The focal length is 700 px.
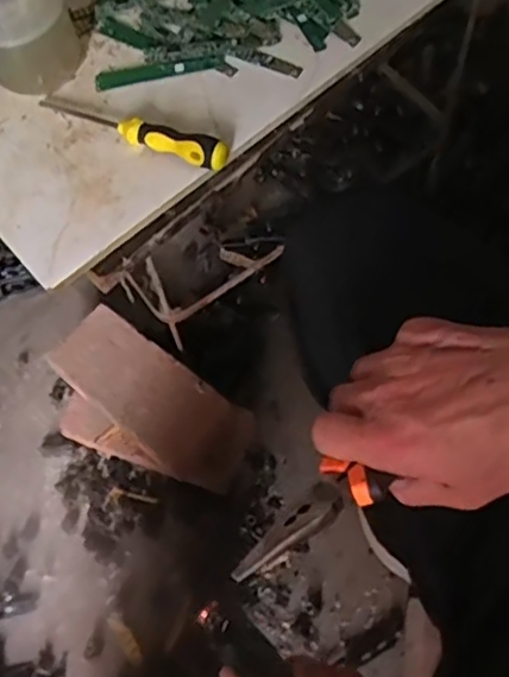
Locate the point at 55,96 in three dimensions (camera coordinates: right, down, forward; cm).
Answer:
(-15.0, -18.2, 51.3)

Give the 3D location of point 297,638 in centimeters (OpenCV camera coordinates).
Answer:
(4.5, 31.4, 75.1)

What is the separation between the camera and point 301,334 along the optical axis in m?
0.527

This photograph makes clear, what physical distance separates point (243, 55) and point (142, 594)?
55.9cm

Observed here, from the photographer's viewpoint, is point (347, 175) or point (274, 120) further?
point (347, 175)

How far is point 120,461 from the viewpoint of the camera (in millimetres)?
834

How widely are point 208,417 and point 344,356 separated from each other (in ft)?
0.969

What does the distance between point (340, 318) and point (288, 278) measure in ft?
0.168

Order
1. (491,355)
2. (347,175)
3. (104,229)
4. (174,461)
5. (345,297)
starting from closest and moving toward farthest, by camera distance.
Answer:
1. (491,355)
2. (104,229)
3. (345,297)
4. (174,461)
5. (347,175)

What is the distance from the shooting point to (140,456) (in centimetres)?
81.2

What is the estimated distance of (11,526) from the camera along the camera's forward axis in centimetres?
80.7

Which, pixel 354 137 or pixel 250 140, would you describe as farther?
pixel 354 137

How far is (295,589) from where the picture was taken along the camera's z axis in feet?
2.530

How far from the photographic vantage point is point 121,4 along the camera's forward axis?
55.0 centimetres

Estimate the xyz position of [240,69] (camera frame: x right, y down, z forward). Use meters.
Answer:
(-0.010, -0.205, 0.521)

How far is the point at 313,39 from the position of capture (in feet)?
1.715

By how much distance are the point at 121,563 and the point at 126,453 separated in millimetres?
122

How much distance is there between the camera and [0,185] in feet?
1.603

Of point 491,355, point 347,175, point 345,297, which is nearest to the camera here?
point 491,355

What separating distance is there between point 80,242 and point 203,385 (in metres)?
0.339

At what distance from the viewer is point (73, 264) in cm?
46.0

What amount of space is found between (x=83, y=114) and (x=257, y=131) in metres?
0.131

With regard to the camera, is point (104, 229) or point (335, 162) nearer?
point (104, 229)
